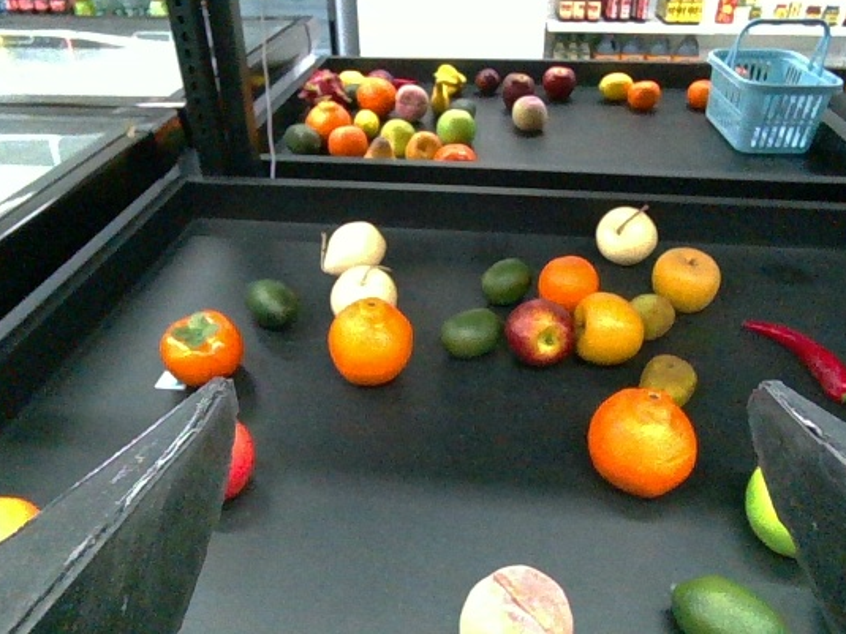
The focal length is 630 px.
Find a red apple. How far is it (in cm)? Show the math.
Location: (541, 331)
Endpoints: (505, 332), (573, 332)
Apparent size = 573 - 505 = 68 px
Real size ~ 8.0 cm
Distance = focal length * real size / apparent size = 630 * 8.0 / 68 = 74.1 cm
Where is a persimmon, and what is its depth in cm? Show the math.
Location: (203, 347)
Endpoints: (163, 360), (238, 335)
Apparent size = sqrt((238 - 163)**2 + (360 - 335)**2) = 79 px
Real size ~ 8.5 cm
Distance = focal length * real size / apparent size = 630 * 8.5 / 79 = 67.8 cm
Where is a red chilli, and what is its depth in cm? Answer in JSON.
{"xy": [808, 358], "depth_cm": 75.0}
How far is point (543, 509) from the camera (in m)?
0.592
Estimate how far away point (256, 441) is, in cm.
66.9
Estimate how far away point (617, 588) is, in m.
0.525
